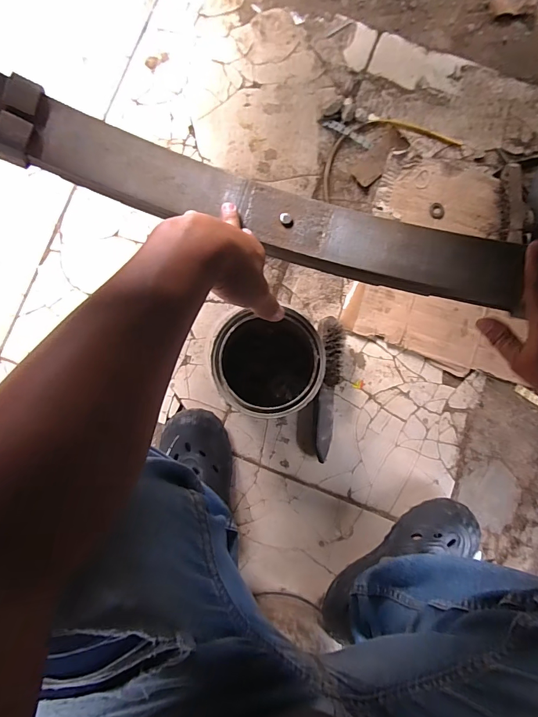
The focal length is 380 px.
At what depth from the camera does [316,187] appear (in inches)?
26.37

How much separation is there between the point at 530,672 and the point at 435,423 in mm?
402

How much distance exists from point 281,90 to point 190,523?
727 millimetres

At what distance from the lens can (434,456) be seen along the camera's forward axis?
64.4cm

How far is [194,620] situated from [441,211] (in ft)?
2.266

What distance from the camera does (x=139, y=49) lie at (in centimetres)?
68.3

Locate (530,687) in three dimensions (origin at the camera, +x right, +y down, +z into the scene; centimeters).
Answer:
(19.2, 24.2, 27.7)

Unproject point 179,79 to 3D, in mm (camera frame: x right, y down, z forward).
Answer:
(-162, -505, 684)

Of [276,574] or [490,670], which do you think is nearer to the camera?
[490,670]

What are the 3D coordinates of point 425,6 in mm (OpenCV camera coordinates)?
(283, -635, 681)

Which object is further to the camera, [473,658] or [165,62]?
[165,62]

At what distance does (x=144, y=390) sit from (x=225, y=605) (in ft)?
0.633

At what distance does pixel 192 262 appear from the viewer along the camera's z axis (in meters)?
0.232

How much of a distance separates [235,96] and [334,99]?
0.178m

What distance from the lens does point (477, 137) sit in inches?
26.30

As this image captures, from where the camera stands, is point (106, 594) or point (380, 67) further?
point (380, 67)

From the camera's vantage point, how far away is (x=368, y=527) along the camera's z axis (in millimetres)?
617

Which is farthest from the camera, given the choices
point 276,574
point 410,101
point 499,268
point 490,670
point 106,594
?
point 410,101

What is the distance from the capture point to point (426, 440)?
64.7 centimetres

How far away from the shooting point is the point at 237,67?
68.0 centimetres

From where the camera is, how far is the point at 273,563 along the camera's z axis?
61.1 centimetres

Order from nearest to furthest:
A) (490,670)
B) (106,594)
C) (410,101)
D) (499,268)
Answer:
1. (106,594)
2. (490,670)
3. (499,268)
4. (410,101)

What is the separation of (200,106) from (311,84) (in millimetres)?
202
